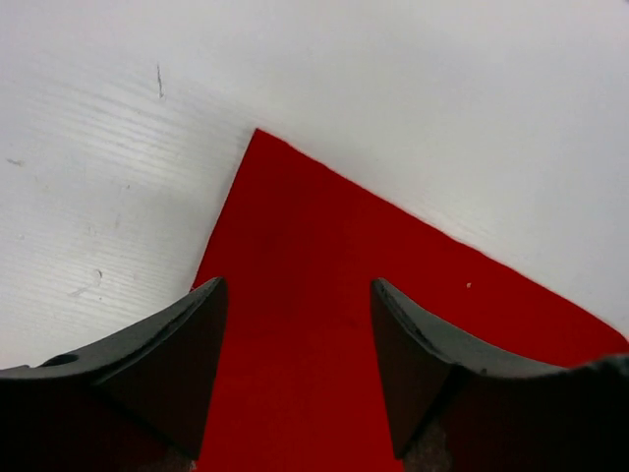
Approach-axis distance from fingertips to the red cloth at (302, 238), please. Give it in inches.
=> 3.0 inches.
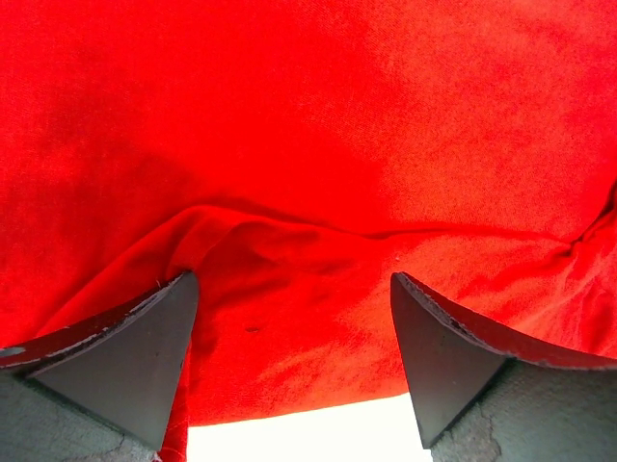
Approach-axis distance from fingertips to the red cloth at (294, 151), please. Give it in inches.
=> 1.3 inches.
